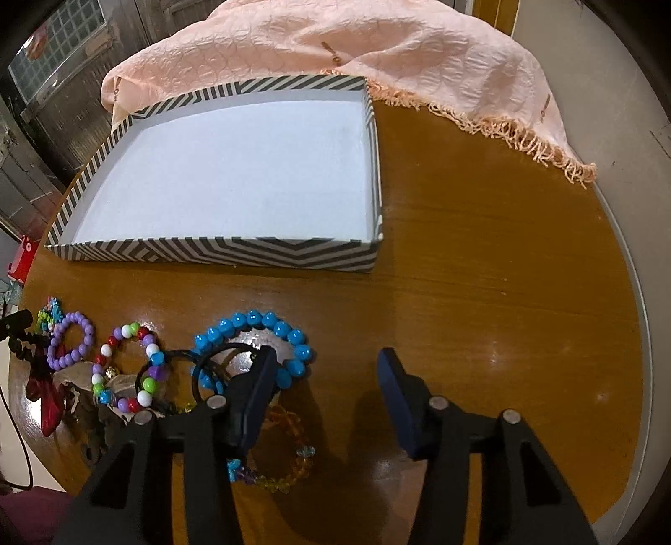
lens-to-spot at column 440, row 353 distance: 13cm
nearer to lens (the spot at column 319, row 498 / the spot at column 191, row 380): the spot at column 319, row 498
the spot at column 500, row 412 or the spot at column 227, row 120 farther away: the spot at column 227, row 120
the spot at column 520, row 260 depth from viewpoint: 15cm
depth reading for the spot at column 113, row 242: 13cm
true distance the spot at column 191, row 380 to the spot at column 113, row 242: 11cm
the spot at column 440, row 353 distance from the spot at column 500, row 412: 6cm
